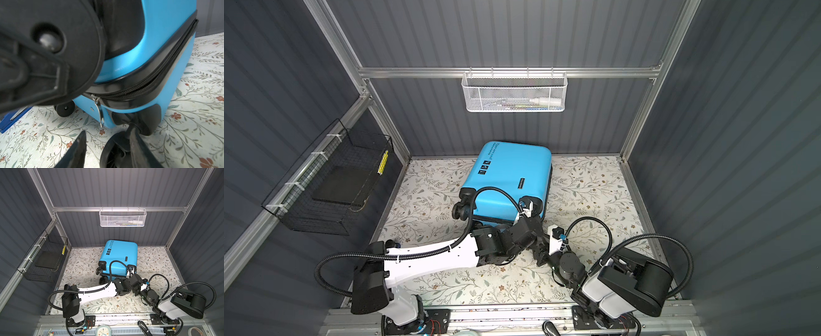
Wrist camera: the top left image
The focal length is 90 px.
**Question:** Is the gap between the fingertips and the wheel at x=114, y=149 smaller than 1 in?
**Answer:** no

